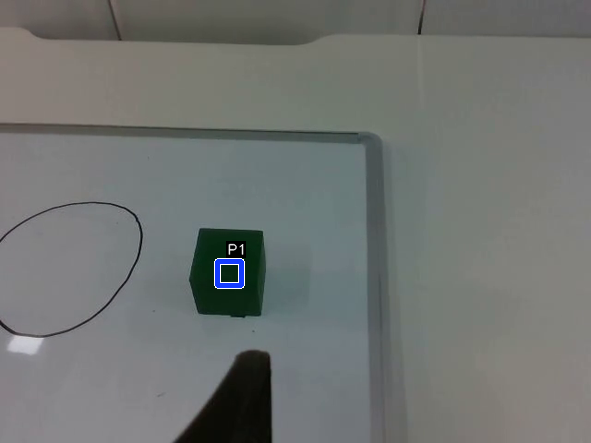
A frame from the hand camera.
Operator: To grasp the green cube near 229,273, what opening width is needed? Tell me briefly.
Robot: About 0.057 meters.
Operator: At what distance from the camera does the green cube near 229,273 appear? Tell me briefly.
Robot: 0.404 meters, roughly.
